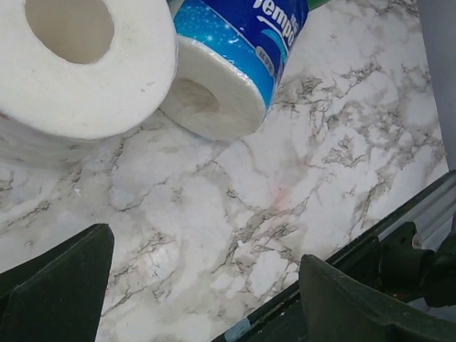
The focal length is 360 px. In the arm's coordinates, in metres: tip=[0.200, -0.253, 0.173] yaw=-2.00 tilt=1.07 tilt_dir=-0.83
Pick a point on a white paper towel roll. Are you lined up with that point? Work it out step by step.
White paper towel roll: pixel (46, 75)
Going straight down, the gripper lands at: (90, 252)
Error right in the image ≈ -0.054 m
Error up in the image ≈ 0.082 m
Image right, in the arm's axes = (cos(yaw), sin(yaw)) = (cos(-2.00), sin(-2.00)) = (-0.416, -0.909)
Image up, in the arm's axes = (-sin(yaw), cos(yaw)) = (0.909, -0.416)
Move = error right × image right + error up × image up = -0.054 × (-0.416, -0.909) + 0.082 × (0.909, -0.416) = (0.097, 0.015) m
New position = tip + move = (0.200, -0.253) + (0.097, 0.015) = (0.297, -0.238) m
Length of the move = √(0.097² + 0.015²) = 0.098 m
Lined up (within 0.02 m)? 0.098 ≥ 0.02, so no
